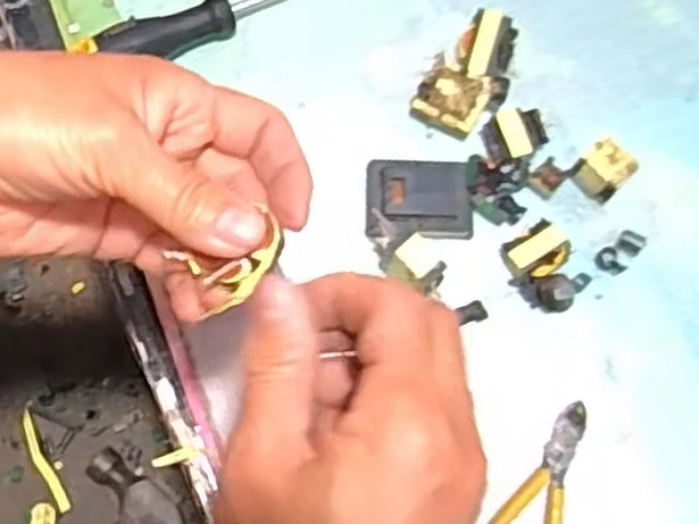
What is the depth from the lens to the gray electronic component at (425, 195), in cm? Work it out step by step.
Opposite edges: (365, 199), (471, 199)
Physical size across the view: about 5.7 cm
Size in pixels = 471 - 365 = 106 px
Focal length: about 880 px
Depth = focal length * physical size / size in pixels = 880 * 5.7 / 106 = 47.3 cm
